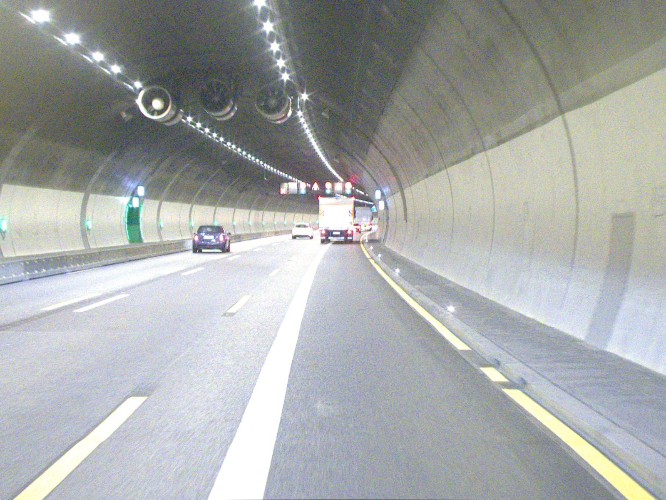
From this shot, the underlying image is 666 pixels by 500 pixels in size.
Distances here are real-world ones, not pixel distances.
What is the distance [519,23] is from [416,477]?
1256 centimetres

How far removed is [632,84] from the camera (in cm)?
1594

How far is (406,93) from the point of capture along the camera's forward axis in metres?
41.4

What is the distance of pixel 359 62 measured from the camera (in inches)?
1717

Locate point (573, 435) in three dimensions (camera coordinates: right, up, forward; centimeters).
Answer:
(179, -137, 1061)

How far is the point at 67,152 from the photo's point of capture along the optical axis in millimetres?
63322

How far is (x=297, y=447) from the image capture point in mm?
9980

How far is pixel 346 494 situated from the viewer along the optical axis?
27.0 ft

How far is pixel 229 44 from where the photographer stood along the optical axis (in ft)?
176

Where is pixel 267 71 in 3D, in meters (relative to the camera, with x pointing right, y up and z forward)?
(-2.86, 7.76, 62.36)

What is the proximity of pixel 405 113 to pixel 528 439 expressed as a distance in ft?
120

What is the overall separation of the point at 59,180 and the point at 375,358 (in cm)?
5028

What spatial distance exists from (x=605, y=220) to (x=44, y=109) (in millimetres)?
38617

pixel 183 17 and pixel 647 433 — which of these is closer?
pixel 647 433

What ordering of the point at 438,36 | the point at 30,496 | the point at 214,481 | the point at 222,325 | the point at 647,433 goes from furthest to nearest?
the point at 438,36
the point at 222,325
the point at 647,433
the point at 214,481
the point at 30,496

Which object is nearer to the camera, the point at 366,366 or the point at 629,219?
the point at 366,366

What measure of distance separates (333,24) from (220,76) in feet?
85.5

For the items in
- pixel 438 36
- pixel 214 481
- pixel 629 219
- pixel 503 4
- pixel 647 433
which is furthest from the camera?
pixel 438 36

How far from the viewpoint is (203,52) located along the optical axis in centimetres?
5699

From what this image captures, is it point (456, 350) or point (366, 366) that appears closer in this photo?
point (366, 366)

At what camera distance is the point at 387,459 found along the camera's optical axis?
9413mm

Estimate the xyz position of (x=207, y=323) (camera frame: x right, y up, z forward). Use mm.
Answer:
(-1919, -1126, 21899)

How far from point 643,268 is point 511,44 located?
6772 millimetres
